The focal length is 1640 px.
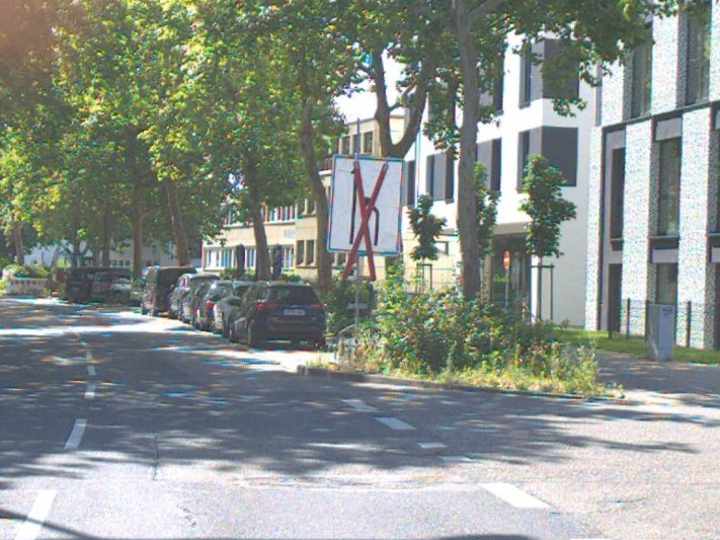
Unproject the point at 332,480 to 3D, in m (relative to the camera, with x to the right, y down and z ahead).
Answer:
(-0.22, 1.63, 13.21)

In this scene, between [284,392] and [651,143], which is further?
[651,143]

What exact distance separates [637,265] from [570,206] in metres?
9.64

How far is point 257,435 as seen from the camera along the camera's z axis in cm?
1647

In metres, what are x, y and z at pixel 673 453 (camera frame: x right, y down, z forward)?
(2.93, 1.64, 15.45)

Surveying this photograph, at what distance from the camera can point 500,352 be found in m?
25.9

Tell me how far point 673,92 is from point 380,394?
92.6 feet

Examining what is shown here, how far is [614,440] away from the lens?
16.5 meters

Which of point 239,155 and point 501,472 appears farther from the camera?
point 239,155

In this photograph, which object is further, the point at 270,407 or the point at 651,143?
the point at 651,143

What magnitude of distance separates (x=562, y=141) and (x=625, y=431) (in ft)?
143

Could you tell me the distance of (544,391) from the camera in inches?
900

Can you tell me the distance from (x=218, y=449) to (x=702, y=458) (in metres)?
4.45

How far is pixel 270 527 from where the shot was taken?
10288 mm

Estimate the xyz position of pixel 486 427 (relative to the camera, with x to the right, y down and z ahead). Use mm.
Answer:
(1345, 1596, 17492)

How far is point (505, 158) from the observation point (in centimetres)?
6397

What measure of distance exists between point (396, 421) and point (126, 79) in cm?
4588

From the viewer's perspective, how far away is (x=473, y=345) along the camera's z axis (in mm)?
26120

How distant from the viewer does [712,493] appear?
12.6 metres

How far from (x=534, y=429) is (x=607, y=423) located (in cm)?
107

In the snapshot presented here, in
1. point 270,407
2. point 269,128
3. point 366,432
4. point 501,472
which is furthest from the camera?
point 269,128

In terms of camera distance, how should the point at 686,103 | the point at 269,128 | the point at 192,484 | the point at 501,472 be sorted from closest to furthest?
1. the point at 192,484
2. the point at 501,472
3. the point at 686,103
4. the point at 269,128

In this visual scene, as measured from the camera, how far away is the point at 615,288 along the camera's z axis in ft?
176
